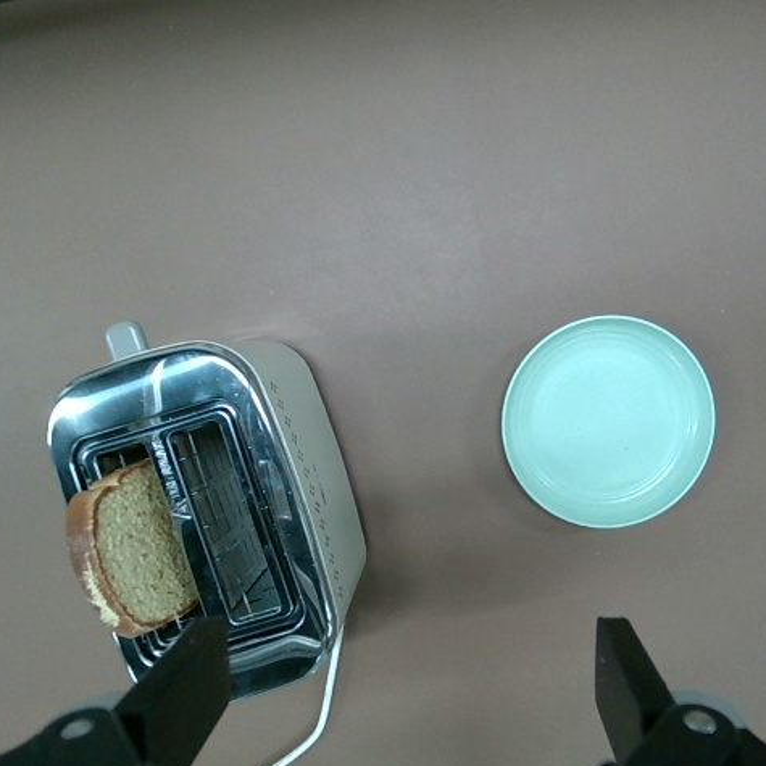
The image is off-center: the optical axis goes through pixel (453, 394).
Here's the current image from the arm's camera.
Question: Provide the 3D position vector of the toaster in the camera's frame, axes x right, y down, z forward, in millimetres.
Answer: (-149, 17, 412)

Question: xyz of the bread slice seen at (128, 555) relative to the camera, in millimetres, axes x right, y down, z forward.
Answer: (-207, 103, 394)

